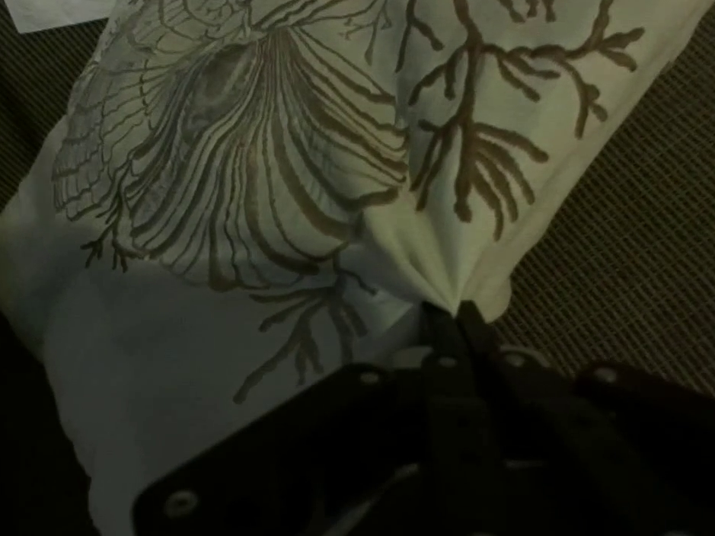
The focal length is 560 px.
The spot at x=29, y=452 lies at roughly 0.339m from the camera.
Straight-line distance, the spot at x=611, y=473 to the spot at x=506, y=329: 0.268m.
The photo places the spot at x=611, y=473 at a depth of 0.084m.
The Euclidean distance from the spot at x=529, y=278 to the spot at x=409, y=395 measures 0.252m.
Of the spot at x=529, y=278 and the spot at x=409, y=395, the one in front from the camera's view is the spot at x=409, y=395.
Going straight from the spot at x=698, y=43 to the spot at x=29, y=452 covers 0.505m.
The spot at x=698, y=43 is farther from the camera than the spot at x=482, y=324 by 0.229m.
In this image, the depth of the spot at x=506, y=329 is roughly 0.347m.
